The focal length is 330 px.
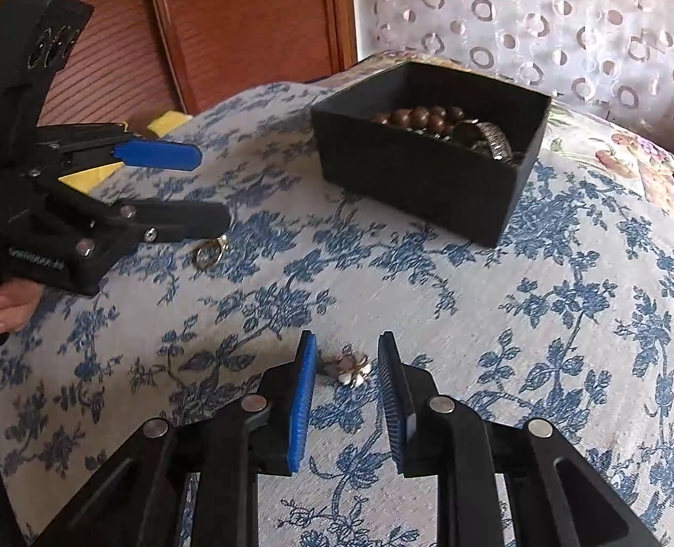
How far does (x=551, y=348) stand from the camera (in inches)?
5.03

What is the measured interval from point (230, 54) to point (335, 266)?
3.216 feet

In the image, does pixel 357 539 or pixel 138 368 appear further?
pixel 138 368

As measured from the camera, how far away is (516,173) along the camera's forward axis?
0.409 feet

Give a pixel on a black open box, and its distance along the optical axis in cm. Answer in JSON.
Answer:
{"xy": [418, 181], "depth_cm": 16.9}

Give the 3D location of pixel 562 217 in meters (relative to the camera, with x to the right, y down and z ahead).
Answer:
(0.151, -0.036, 0.177)

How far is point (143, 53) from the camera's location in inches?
23.87

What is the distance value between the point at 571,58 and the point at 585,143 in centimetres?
104.0

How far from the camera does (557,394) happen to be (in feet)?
0.373

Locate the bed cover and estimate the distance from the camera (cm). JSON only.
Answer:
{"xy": [587, 328], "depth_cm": 12.9}

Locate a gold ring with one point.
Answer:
(209,252)

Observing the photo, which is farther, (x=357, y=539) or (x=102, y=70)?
(x=102, y=70)

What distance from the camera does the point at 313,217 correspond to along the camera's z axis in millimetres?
202

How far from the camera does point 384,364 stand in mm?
102

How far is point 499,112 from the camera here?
207 mm

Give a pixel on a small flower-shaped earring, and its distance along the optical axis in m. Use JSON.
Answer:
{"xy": [349, 368], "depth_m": 0.136}

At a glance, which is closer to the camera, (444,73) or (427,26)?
(444,73)

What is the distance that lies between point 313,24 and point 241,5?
0.354m

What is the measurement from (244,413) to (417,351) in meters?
0.090

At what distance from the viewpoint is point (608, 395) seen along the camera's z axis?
10.5 cm

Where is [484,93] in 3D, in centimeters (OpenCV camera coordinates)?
(11.5, -14.0, 20.6)
